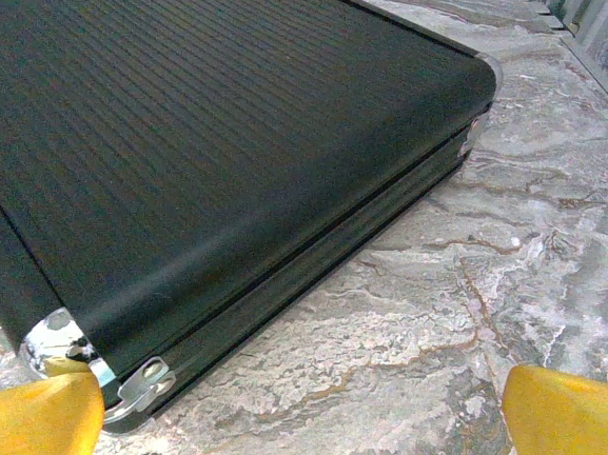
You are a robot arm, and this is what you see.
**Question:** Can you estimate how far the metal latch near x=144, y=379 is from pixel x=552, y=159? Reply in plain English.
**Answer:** The actual distance between pixel x=552, y=159 and the metal latch near x=144, y=379 is close to 241 mm.

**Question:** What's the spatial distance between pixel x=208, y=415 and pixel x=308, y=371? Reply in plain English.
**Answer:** The estimated distance from pixel x=308, y=371 to pixel x=208, y=415 is 40 mm.

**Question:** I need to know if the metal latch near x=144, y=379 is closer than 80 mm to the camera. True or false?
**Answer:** False.

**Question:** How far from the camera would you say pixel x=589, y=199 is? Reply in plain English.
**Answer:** Seen from the camera, pixel x=589, y=199 lies at a depth of 219 mm.

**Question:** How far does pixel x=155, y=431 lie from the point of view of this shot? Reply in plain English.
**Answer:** Seen from the camera, pixel x=155, y=431 lies at a depth of 142 mm.

